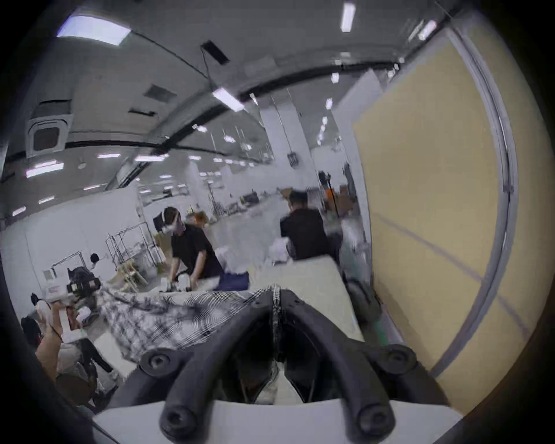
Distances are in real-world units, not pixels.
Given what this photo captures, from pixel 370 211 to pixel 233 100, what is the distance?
3812mm

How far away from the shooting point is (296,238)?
5.314 ft

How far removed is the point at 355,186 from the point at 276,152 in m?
3.037

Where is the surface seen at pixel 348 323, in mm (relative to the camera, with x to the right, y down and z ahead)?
(318, 454, 606)

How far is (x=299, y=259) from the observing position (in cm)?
161.0

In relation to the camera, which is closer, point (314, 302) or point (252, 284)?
point (314, 302)

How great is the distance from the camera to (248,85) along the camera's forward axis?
3.397 m

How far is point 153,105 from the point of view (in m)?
3.605

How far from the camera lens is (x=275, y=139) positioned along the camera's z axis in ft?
13.994

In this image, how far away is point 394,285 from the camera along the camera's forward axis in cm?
83.9

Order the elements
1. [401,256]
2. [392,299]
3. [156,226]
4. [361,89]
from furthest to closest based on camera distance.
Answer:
[156,226], [361,89], [392,299], [401,256]

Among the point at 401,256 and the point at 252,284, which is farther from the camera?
the point at 252,284

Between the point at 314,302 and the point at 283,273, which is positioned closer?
the point at 314,302

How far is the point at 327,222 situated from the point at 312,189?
103.4cm

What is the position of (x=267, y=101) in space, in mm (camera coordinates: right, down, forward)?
(-311, -3546, 3996)

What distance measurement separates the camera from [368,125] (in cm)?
76.4

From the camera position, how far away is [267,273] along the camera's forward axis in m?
1.266

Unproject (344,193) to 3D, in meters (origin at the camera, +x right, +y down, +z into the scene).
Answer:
(1.847, -0.797, 4.256)

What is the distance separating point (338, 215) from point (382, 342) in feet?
11.071

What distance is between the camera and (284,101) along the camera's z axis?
3.940m

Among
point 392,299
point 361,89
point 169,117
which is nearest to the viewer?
point 392,299

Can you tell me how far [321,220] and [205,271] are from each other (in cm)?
133.7

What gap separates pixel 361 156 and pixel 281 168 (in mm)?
3626
